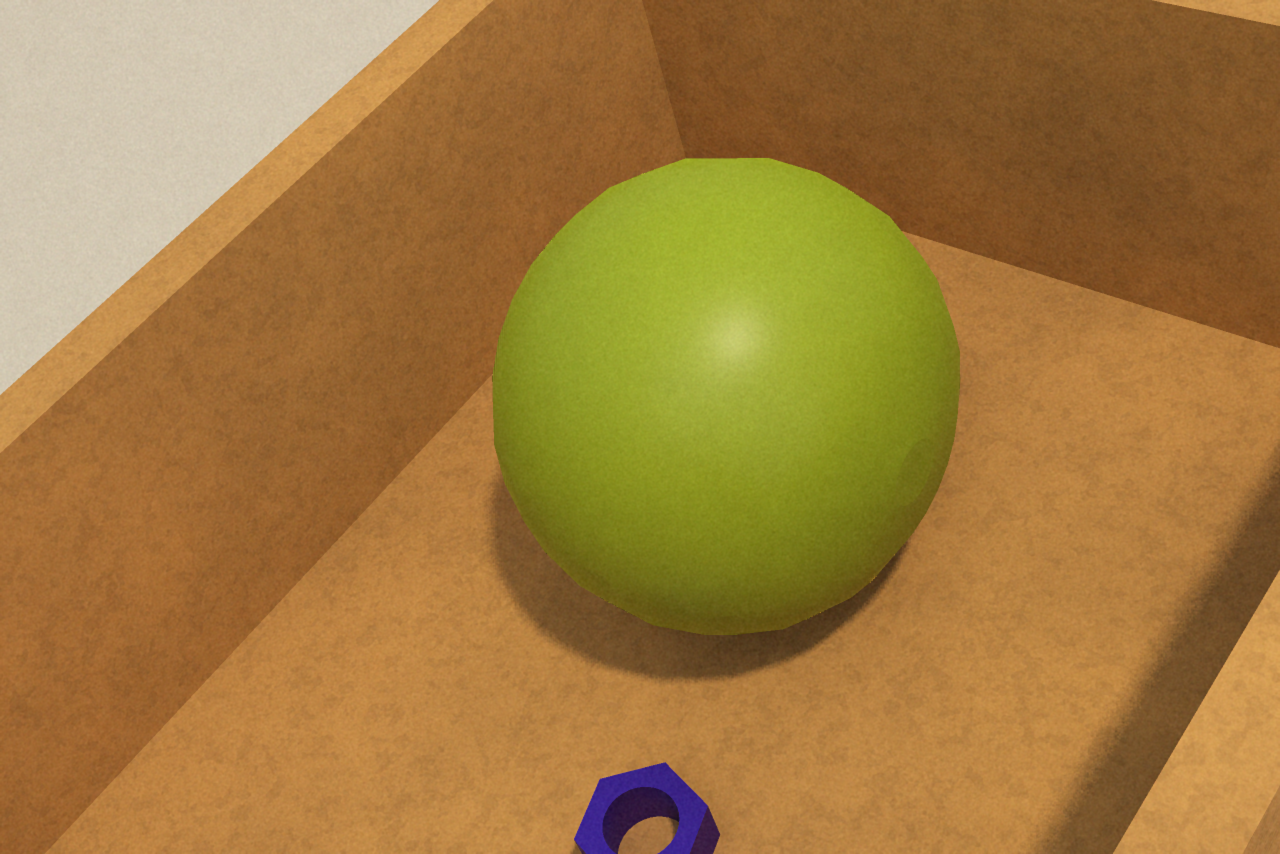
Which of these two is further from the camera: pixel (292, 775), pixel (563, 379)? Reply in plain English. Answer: It's pixel (292, 775).
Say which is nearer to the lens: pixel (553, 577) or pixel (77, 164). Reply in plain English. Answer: I'd say pixel (553, 577).
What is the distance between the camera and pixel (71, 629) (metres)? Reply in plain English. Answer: Approximately 0.283 meters.
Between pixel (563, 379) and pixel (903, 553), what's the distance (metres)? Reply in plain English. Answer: About 0.083 meters apart.
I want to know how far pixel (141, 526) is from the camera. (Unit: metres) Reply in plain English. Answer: That's 0.288 meters.
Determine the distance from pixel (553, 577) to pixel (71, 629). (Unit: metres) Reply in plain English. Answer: Close to 0.087 meters.
